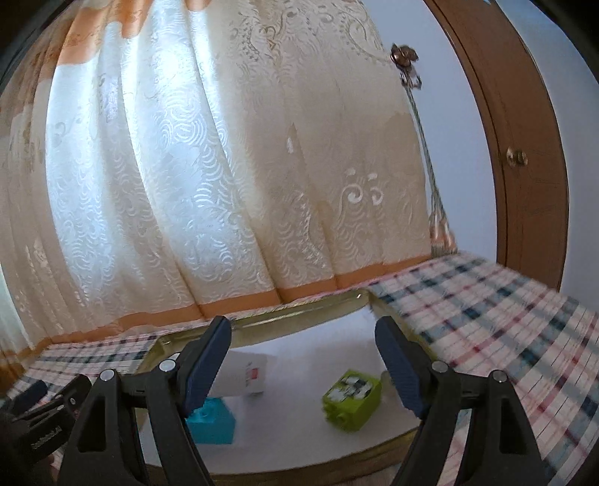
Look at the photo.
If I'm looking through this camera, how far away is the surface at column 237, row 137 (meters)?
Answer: Approx. 0.315 m
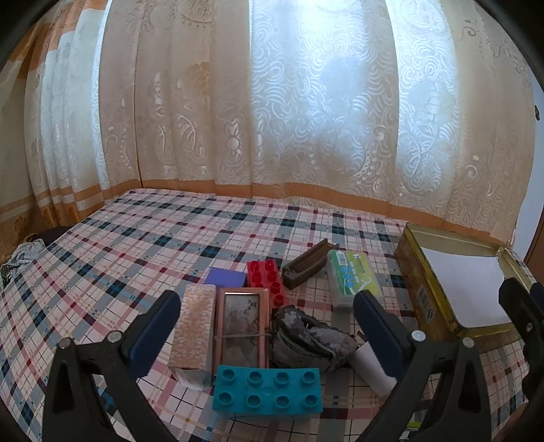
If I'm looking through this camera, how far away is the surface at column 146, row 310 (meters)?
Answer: Approx. 0.177 m
